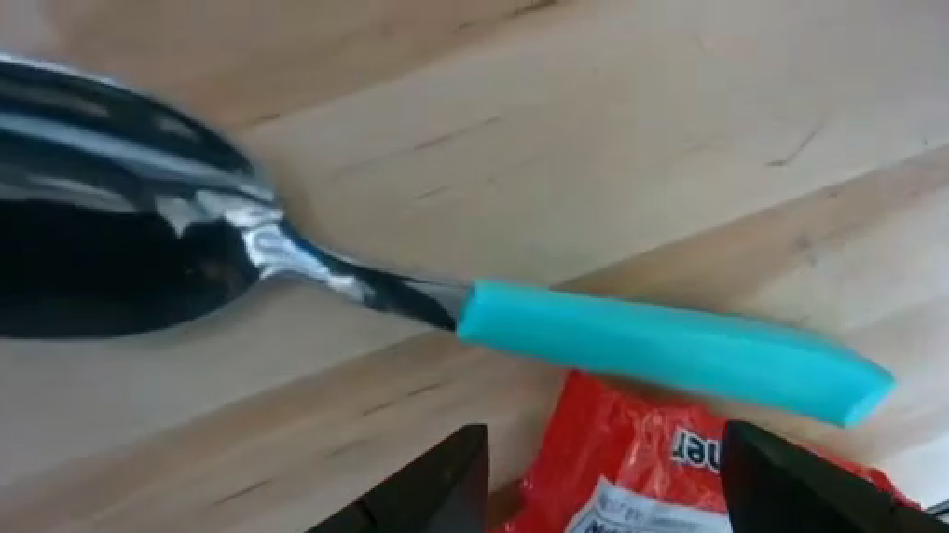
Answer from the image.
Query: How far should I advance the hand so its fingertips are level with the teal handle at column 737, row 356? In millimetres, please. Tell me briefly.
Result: The teal handle: 8 millimeters.
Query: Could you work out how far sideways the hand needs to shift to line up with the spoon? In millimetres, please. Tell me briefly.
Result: 63 millimeters to the left or so.
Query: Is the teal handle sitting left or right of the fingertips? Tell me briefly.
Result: right
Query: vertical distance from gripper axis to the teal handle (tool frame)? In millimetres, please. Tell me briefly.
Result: Roughly 14 millimeters up.
